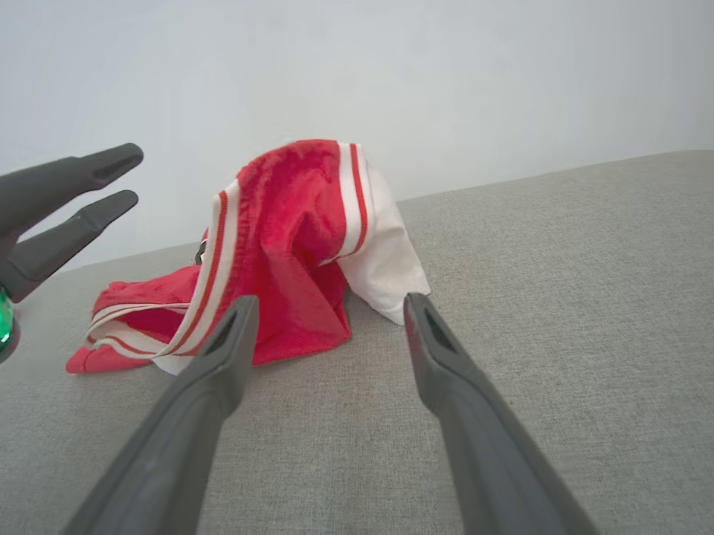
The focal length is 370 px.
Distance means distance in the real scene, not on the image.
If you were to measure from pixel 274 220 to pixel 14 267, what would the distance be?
130 millimetres

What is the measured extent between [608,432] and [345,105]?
1.795ft

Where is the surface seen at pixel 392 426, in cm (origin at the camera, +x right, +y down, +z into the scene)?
(1.9, 8.8, 19.5)

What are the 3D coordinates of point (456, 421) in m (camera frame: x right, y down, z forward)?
(0.020, 0.032, 0.072)

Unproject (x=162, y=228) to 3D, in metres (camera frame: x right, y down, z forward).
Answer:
(-0.385, -0.078, 0.709)

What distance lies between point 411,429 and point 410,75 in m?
0.523

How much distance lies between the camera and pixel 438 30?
0.528m

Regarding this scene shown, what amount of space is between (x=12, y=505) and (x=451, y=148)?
25.37 inches

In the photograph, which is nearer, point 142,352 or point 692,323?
point 692,323

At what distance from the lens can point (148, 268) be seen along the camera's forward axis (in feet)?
1.474

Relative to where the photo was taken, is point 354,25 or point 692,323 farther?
point 354,25

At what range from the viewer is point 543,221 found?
1.096 feet

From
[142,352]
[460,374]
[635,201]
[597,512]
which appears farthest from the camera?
[635,201]

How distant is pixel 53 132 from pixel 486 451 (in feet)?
2.810

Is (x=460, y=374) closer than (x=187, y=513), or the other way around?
(x=187, y=513)

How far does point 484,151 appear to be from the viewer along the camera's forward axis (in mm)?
596

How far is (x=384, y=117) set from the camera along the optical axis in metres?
0.587

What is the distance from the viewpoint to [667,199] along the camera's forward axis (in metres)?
0.329

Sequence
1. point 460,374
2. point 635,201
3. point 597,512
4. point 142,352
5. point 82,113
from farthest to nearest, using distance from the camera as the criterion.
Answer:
1. point 82,113
2. point 635,201
3. point 142,352
4. point 597,512
5. point 460,374

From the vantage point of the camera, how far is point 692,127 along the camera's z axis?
55.2cm

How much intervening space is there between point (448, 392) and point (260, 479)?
15.9 cm

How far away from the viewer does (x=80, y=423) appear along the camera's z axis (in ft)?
0.806

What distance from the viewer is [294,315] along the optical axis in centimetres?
22.9
